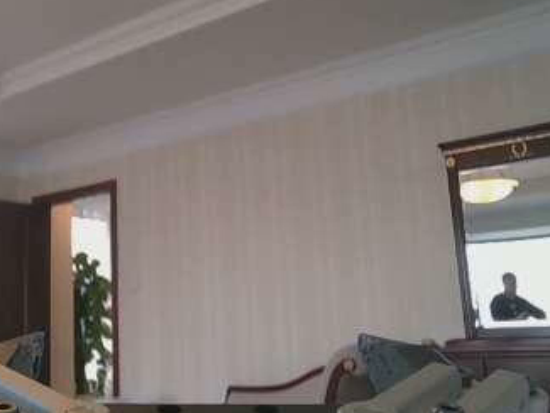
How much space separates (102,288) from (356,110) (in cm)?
239.0

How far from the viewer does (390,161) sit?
12.281 feet

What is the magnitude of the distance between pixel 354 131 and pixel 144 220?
62.68 inches

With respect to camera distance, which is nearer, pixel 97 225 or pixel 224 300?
pixel 224 300

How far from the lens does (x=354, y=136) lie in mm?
3862

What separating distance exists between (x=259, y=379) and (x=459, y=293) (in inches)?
49.47

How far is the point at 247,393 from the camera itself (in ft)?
12.55

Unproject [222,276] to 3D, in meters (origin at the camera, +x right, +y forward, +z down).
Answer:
(-0.335, 4.167, 0.437)

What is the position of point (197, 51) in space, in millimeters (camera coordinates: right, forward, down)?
(-424, 3564, -844)

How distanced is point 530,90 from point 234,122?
67.49 inches

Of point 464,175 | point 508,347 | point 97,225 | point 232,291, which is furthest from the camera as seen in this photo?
point 97,225

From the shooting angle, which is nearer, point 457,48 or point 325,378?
point 325,378

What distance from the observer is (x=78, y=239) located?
5232mm

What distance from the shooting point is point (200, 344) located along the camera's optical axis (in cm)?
419.2

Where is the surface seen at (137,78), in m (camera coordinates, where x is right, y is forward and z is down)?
(-0.817, 3.872, -0.766)

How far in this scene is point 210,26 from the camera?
3.28 metres

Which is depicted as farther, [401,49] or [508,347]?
[401,49]

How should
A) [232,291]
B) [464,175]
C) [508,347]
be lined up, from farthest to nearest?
[232,291] > [464,175] > [508,347]

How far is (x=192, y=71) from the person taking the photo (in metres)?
3.86

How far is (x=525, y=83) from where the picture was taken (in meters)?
3.45

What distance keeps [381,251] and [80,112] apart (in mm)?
2184

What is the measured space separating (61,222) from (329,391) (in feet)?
10.02

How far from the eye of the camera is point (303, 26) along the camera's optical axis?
11.112 ft
